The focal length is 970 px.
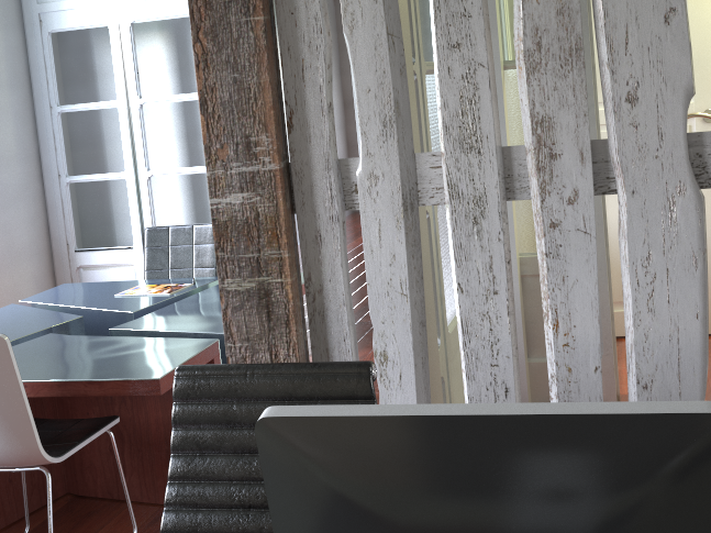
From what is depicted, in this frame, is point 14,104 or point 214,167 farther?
point 14,104

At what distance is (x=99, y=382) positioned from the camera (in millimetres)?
3371

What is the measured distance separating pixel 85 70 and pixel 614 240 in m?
3.46

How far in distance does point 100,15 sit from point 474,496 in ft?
17.3

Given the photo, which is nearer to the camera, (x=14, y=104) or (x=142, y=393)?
(x=142, y=393)

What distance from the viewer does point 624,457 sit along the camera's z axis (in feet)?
3.11

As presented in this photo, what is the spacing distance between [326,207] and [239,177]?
0.69 ft

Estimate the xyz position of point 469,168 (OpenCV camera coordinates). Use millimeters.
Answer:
(248, -212, 2096)

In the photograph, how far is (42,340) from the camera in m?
4.04

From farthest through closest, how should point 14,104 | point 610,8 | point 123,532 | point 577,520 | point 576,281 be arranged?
point 14,104 → point 123,532 → point 576,281 → point 610,8 → point 577,520

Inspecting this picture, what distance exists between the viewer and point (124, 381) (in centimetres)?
334

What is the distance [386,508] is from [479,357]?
1173 mm

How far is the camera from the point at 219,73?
216cm

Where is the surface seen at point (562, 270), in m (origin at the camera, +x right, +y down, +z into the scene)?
(0.44, 0.01, 2.08)

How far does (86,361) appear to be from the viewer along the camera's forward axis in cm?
363

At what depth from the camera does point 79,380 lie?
3.39m

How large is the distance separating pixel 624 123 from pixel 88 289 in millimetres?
3664

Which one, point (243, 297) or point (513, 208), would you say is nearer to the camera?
point (243, 297)

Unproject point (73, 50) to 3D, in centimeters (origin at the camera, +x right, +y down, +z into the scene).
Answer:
(-181, -139, 620)

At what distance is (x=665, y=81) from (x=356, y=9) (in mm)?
677

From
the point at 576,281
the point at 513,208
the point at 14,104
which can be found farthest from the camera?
the point at 14,104

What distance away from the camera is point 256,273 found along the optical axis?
2233 mm

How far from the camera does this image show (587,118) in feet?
6.57
